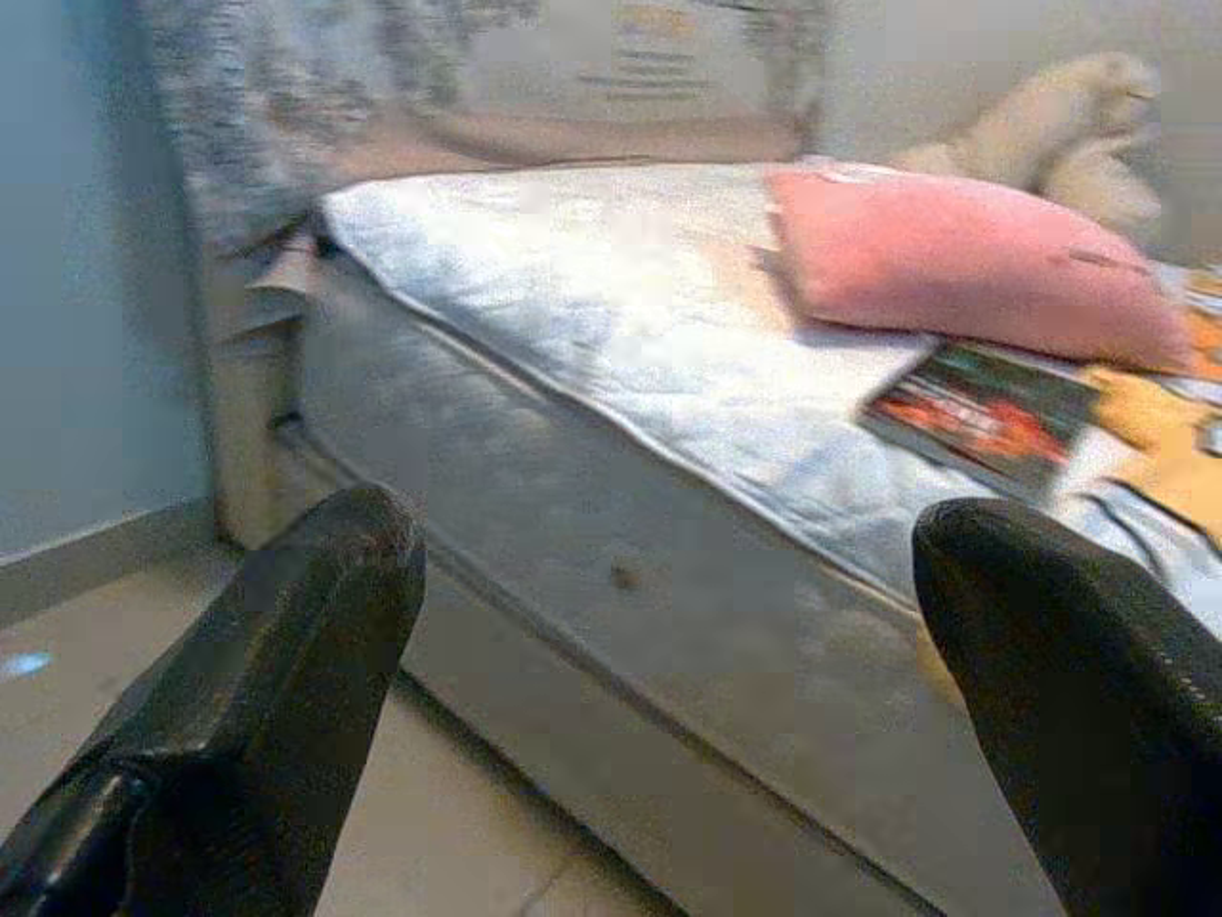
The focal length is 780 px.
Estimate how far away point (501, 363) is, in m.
0.714
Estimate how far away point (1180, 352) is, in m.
0.722
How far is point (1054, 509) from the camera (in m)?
0.508
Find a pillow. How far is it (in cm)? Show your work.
Pixel: (884, 249)
Edges: (777, 232), (1157, 289)
Apparent span = sqrt((1157 - 777)^2 + (289 - 232)^2) = 384 px
Physical span ≈ 34.7 cm
Distance = focal length * physical span / apparent span = 780 * 34.7 / 384 = 70.5 cm
